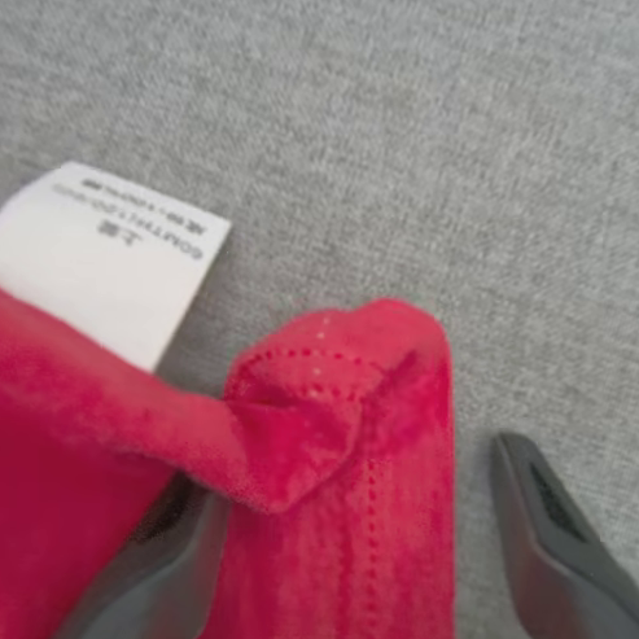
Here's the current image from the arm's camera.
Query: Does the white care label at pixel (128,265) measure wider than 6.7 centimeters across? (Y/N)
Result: N
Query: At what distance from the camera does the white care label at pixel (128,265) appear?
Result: Around 0.093 meters.
